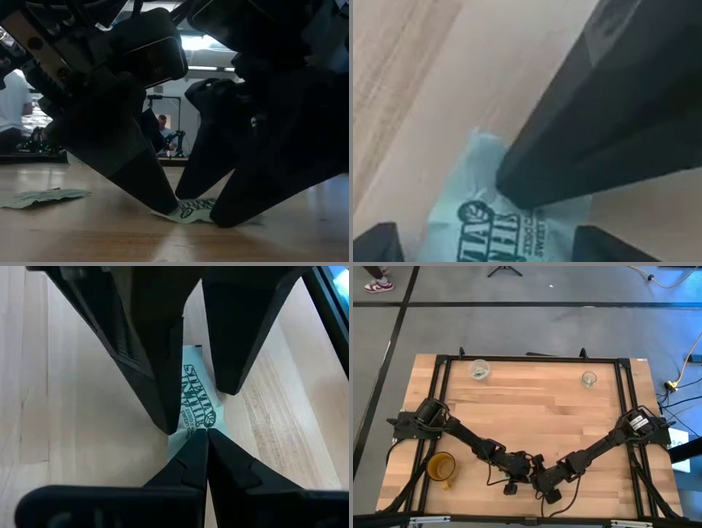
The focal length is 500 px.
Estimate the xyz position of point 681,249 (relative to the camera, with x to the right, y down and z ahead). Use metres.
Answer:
(0.036, 0.028, 0.122)

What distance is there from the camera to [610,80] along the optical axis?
0.300 feet

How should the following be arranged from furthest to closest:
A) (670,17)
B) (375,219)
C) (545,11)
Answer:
(545,11), (375,219), (670,17)

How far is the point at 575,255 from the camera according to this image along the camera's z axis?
10.7cm

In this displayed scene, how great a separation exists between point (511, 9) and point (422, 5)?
0.024 m

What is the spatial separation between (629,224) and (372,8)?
0.083 meters

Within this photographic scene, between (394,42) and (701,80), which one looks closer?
(701,80)

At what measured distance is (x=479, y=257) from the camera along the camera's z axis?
0.349 feet

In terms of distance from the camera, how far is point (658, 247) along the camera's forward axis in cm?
12.0

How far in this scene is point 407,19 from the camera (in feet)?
0.412

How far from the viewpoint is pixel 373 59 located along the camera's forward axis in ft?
0.391

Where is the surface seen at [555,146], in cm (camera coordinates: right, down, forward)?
(0.5, 0.3, 10.1)

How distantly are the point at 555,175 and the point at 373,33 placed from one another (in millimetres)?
58

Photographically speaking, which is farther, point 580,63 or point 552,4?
point 552,4

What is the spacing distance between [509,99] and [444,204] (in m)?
0.032

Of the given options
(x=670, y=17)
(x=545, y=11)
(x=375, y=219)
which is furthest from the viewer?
(x=545, y=11)

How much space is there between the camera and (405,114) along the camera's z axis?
0.116 m

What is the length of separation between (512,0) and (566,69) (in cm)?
3.9

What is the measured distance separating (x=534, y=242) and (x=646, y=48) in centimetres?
4.9

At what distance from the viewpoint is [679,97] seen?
0.094 meters

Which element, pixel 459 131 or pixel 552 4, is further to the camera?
pixel 552 4

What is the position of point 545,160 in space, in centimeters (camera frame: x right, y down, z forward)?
(0.3, 0.6, 10.4)

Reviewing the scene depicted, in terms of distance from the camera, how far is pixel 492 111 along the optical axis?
122mm
